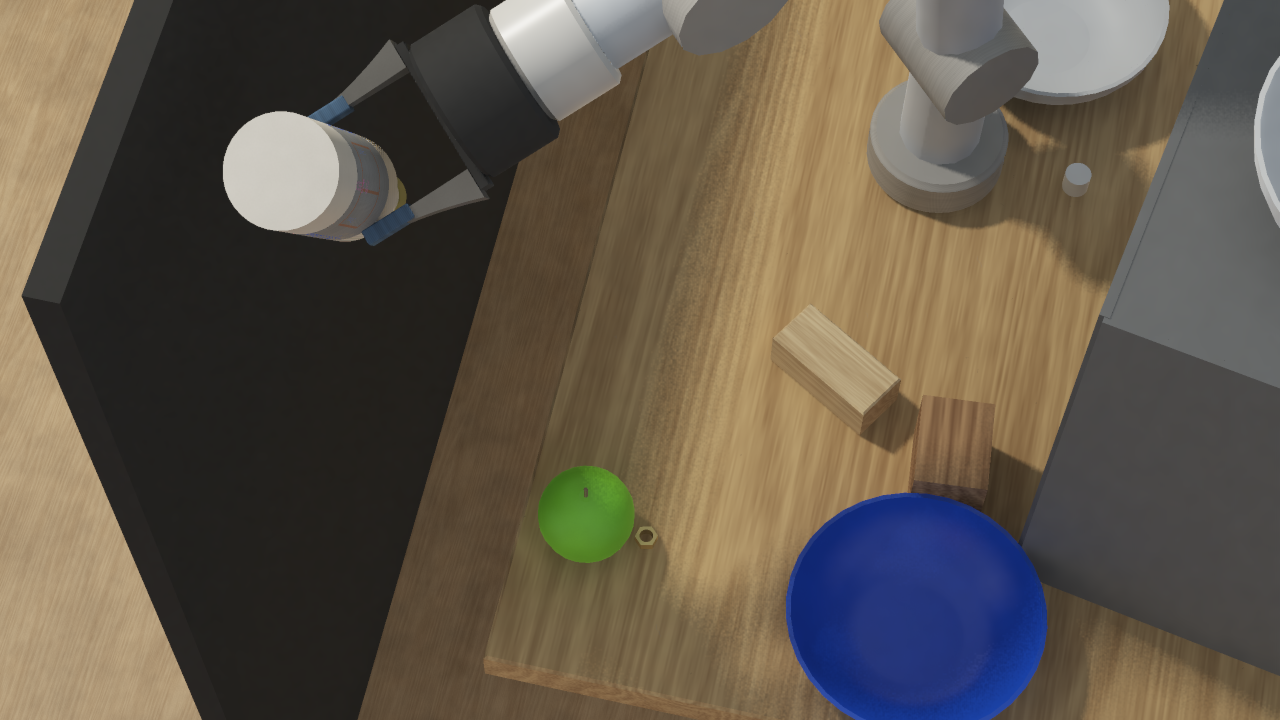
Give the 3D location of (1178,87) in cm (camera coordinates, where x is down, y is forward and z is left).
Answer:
(-19.2, 182.4, -38.0)

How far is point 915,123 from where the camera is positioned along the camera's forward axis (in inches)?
67.94

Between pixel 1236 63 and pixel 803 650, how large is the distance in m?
0.45

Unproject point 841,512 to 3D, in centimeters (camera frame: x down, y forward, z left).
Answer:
(9.6, 162.7, -12.7)

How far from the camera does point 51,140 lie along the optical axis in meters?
2.63

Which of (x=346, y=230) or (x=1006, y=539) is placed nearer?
(x=346, y=230)

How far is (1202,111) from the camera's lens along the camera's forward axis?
141.3cm

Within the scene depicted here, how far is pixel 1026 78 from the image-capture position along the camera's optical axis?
1.67 m

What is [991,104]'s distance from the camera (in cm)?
167.8

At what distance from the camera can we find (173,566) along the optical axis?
1.60 metres

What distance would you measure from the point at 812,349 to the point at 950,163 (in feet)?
0.56

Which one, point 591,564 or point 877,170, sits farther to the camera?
point 877,170

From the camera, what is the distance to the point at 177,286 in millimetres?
1479

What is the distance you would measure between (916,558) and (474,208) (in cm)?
88.3

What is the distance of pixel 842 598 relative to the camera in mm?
1637

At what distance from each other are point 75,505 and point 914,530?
107.4cm

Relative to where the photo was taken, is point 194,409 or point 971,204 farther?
point 971,204
